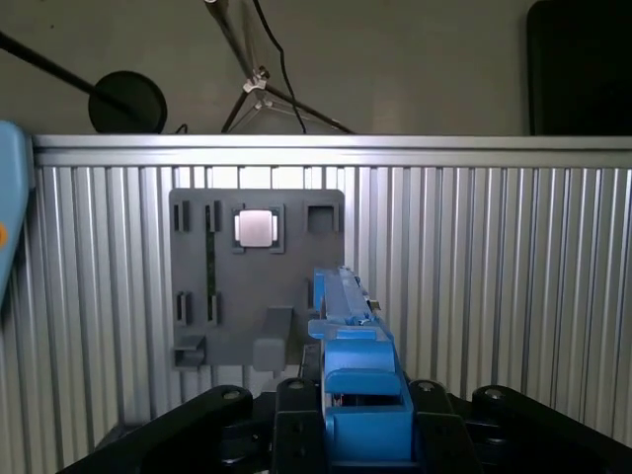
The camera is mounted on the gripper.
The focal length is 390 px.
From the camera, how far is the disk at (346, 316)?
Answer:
14.9 centimeters
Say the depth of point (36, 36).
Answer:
124.7 centimeters
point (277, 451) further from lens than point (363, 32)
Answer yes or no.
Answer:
No
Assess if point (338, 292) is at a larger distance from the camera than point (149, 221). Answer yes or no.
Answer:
No
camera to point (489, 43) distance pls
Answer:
128.1 centimeters
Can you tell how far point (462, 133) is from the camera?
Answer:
129.5 centimeters
